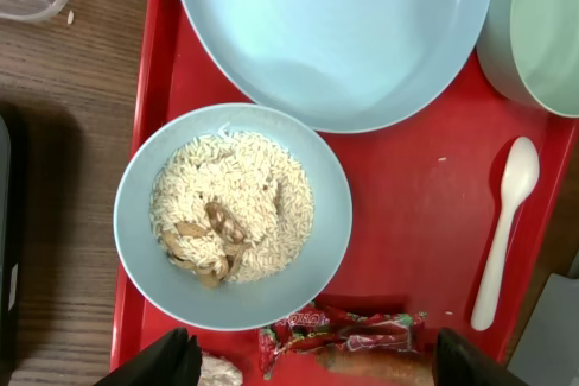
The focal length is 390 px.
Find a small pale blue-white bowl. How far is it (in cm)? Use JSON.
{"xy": [242, 305], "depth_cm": 22.4}
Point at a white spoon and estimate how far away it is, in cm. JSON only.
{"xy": [522, 164], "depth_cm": 28.9}
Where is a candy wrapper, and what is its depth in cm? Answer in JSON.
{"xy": [319, 327], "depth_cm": 26.8}
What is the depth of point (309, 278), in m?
0.226
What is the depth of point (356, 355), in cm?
27.3
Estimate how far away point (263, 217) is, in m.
0.224
